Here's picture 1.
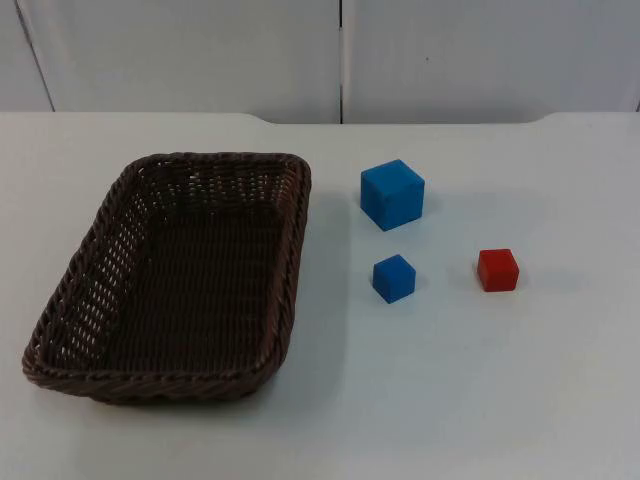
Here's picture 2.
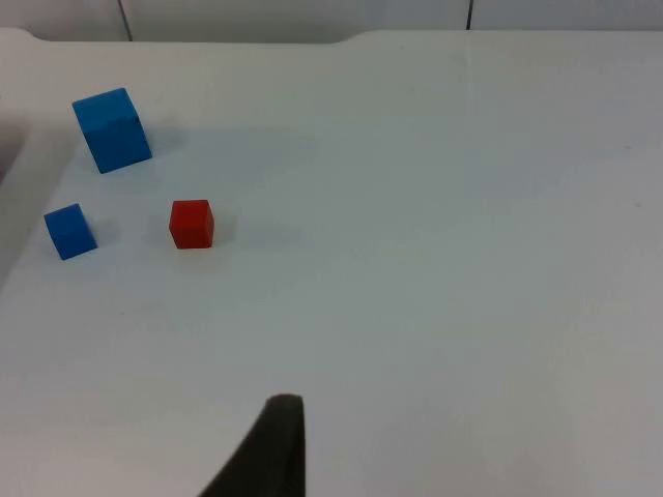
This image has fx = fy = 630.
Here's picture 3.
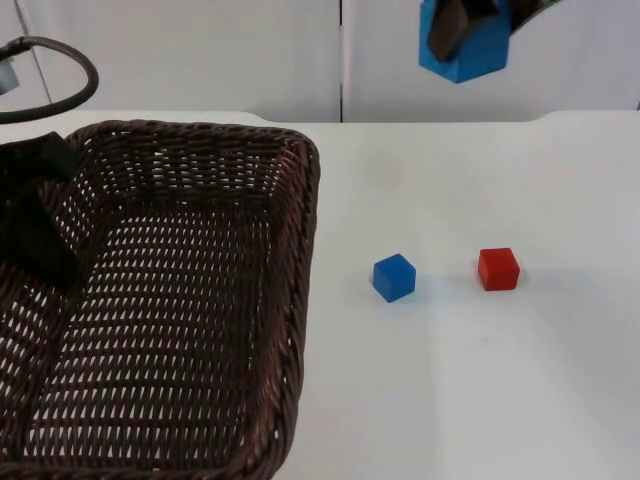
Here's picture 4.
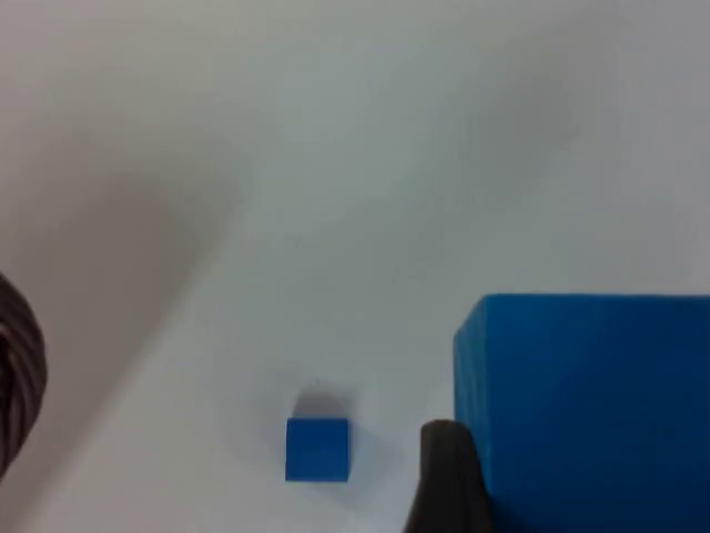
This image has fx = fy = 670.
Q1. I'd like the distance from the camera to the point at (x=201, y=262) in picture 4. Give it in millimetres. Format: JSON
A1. {"estimate_mm": 354}

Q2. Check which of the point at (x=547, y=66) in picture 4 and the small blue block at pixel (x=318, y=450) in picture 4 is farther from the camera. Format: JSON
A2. {"estimate": "point at (x=547, y=66) in picture 4"}

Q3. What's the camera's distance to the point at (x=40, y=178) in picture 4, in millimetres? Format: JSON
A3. {"estimate_mm": 363}

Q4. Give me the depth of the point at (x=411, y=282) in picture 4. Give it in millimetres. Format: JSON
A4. {"estimate_mm": 348}

